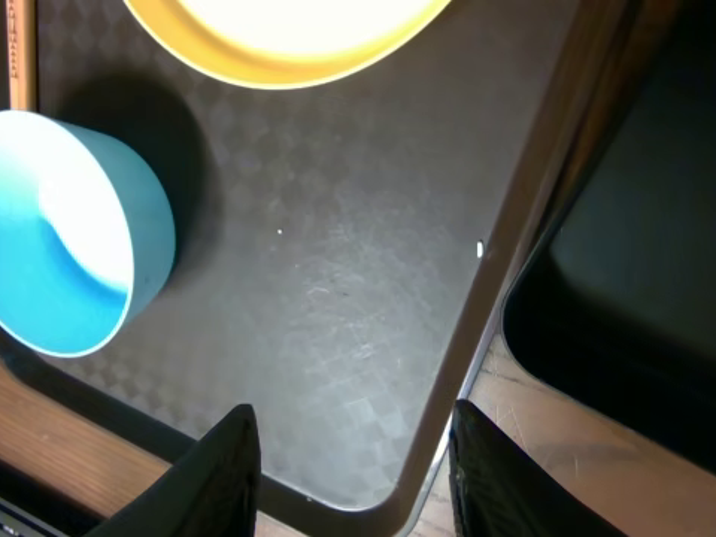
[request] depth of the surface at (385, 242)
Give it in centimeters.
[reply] 22.0 cm
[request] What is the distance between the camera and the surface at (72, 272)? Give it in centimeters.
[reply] 27.9 cm
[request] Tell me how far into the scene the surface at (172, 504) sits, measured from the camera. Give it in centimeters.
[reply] 6.0 cm
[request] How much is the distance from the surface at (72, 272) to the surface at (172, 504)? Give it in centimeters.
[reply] 26.5 cm
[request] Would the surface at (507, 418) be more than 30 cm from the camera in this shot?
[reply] No
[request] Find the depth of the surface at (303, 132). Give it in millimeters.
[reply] 218 mm
